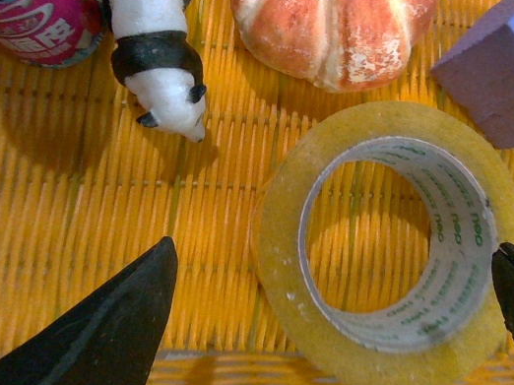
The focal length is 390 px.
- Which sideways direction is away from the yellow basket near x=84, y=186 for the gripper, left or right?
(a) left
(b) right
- (b)
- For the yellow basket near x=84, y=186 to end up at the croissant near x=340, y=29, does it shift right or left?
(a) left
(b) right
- (b)
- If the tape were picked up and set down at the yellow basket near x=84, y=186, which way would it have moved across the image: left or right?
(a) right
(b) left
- (b)
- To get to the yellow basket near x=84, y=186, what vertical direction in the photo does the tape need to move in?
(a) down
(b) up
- (b)
